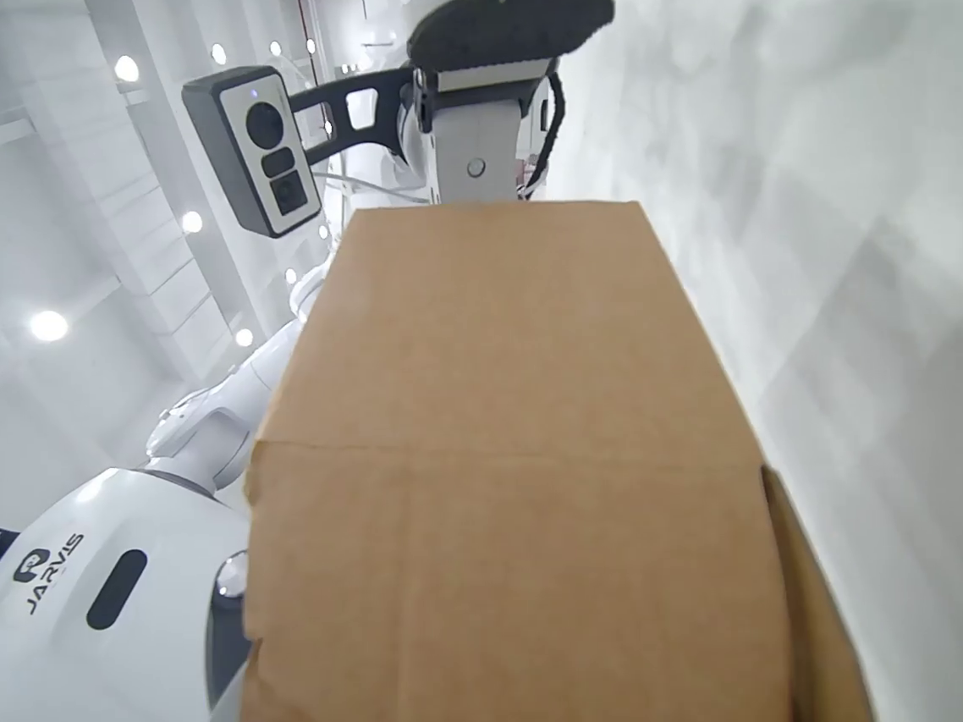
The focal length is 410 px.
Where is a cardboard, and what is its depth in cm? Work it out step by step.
Pixel: (514, 542)
Edge pixels: (246, 486), (764, 495)
Apparent span = sqrt((764 - 246)^2 + (495 - 486)^2) = 518 px
Physical span: about 7.0 cm
Depth = focal length * physical span / apparent span = 410 * 7.0 / 518 = 5.5 cm
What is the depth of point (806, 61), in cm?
10.9
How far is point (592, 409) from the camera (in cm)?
6.0
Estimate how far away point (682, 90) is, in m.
0.18
